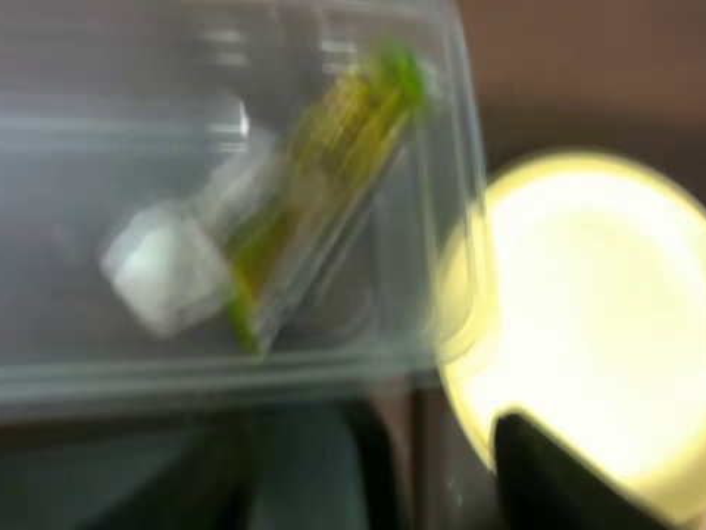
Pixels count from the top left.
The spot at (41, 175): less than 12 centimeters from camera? no
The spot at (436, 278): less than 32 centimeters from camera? yes
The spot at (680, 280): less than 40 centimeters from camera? yes
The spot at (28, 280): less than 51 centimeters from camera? yes
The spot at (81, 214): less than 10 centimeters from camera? no
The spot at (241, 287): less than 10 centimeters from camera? no
